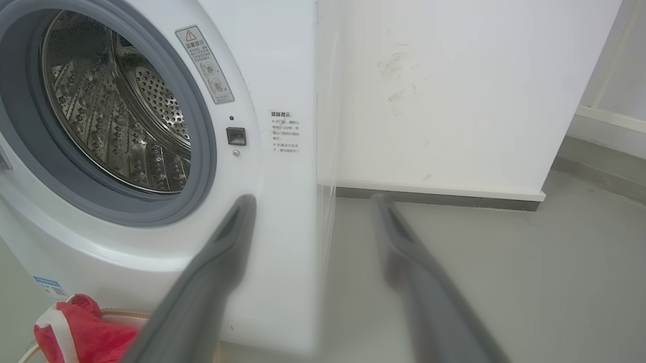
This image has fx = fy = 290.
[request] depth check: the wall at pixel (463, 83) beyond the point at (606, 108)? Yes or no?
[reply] No
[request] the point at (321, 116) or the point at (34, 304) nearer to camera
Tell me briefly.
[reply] Closer: the point at (321, 116)
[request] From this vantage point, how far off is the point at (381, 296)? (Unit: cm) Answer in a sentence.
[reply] The camera is 71.9 centimetres from the point at (381, 296).
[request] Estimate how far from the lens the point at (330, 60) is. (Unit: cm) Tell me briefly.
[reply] Maybe 40.8 centimetres.
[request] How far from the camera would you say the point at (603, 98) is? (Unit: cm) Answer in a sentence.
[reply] Its depth is about 122.8 centimetres.
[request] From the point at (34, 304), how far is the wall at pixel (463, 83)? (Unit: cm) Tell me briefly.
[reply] About 127.3 centimetres.
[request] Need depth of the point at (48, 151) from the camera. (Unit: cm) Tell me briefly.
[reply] About 44.2 centimetres from the camera.
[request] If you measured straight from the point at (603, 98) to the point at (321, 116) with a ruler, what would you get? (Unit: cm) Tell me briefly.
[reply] Approximately 150.1 centimetres.
